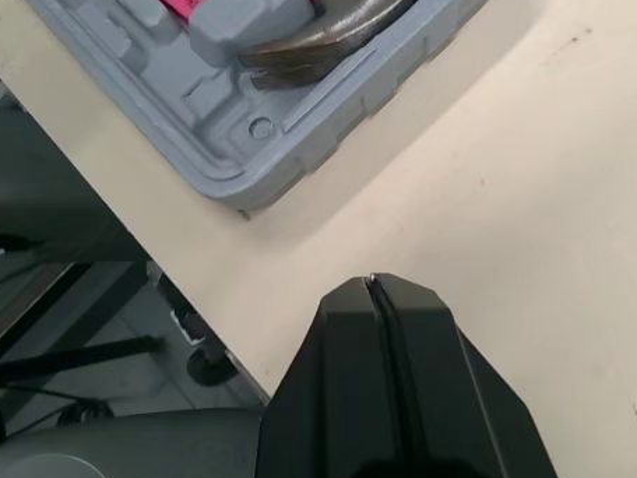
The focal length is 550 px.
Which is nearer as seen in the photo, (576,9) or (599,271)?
(599,271)

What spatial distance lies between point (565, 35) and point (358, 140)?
2.82 inches

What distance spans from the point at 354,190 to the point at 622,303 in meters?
0.081

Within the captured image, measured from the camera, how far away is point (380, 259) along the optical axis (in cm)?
16.4

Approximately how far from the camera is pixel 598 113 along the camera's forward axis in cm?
16.1

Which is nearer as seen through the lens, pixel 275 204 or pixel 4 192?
pixel 275 204

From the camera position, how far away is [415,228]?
0.164 metres

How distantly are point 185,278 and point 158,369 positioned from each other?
0.762m

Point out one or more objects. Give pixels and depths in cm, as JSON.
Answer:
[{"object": "tool case", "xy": [233, 167], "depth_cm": 15.9}]

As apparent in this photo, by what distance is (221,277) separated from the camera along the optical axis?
173 millimetres

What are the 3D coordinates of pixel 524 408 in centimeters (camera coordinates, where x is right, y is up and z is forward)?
(2.5, -2.0, 6.6)

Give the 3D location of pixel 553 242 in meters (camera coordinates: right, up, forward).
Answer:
(0.066, -0.001, 0.154)

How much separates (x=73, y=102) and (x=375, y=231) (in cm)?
12.5

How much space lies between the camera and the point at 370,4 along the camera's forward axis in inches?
6.41

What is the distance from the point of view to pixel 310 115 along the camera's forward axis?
0.156 meters

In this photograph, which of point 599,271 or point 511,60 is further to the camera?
point 511,60

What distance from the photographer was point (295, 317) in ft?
0.542

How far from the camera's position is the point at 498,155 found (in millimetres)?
164
